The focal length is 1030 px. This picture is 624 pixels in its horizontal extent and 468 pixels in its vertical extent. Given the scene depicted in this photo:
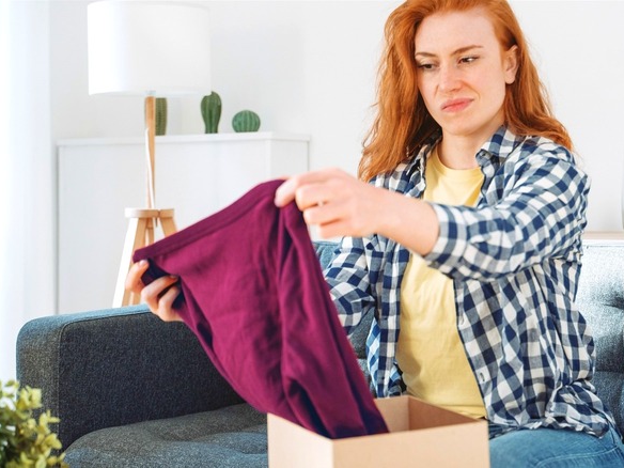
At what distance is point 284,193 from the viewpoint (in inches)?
42.1

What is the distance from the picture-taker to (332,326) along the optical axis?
1101 millimetres

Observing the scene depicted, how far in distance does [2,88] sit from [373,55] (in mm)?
1380

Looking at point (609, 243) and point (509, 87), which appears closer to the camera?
point (509, 87)

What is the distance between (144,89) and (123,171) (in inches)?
28.5

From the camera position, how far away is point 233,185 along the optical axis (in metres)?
3.81

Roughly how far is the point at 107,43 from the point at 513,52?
2116 millimetres

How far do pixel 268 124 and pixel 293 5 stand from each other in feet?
1.50

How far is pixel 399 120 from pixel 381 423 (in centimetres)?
75

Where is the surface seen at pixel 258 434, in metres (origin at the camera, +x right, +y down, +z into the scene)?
(-0.11, 0.43, 2.19)

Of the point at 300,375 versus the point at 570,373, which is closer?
the point at 300,375

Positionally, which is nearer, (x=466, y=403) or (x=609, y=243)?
(x=466, y=403)

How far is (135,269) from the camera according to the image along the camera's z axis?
131cm

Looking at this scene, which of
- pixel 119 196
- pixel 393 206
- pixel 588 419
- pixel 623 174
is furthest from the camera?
pixel 119 196

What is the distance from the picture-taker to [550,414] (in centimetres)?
147

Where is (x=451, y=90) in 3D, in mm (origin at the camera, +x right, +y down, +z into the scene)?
(219, -226, 1613)

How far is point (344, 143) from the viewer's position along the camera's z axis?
3.71 meters

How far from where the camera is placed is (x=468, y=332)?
4.94 feet

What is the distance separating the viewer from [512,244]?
1.23 m

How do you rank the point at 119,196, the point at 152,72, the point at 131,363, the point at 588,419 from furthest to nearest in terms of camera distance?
1. the point at 119,196
2. the point at 152,72
3. the point at 131,363
4. the point at 588,419

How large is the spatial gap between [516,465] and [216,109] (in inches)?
109

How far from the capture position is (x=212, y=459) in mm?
1938

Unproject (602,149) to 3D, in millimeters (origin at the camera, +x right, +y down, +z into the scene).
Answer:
(875, -256, 3084)
